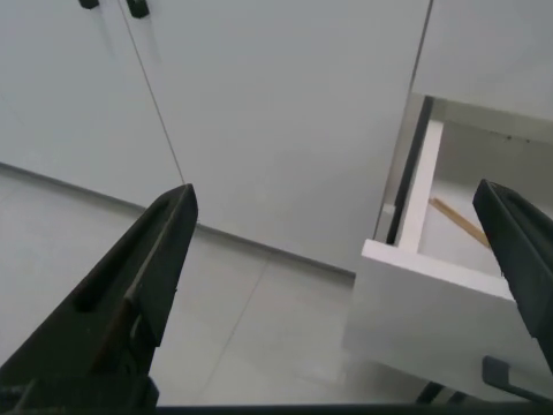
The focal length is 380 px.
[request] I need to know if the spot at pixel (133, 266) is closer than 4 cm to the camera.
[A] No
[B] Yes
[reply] [A] No
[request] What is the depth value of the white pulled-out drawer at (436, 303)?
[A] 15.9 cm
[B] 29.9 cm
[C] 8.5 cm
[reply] [B] 29.9 cm
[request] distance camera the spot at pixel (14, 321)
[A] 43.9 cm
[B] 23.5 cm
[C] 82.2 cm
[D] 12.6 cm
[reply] [C] 82.2 cm
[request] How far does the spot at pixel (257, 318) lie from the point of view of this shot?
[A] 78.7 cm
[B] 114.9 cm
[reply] [A] 78.7 cm
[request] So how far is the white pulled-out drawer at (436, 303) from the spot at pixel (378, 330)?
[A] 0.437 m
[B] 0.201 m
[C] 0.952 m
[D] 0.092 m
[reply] [D] 0.092 m
